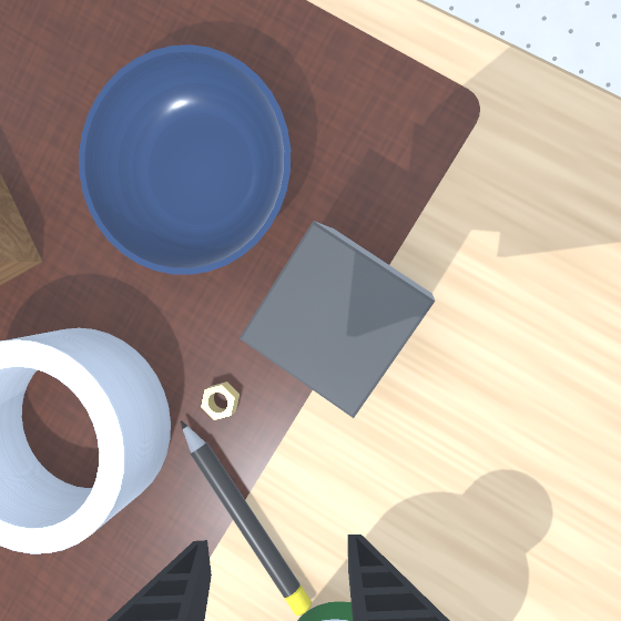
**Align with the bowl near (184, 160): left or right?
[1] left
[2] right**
1

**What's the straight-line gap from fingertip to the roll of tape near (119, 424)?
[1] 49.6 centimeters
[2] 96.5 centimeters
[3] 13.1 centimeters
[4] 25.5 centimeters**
3

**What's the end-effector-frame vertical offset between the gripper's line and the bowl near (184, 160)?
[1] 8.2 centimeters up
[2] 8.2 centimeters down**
1

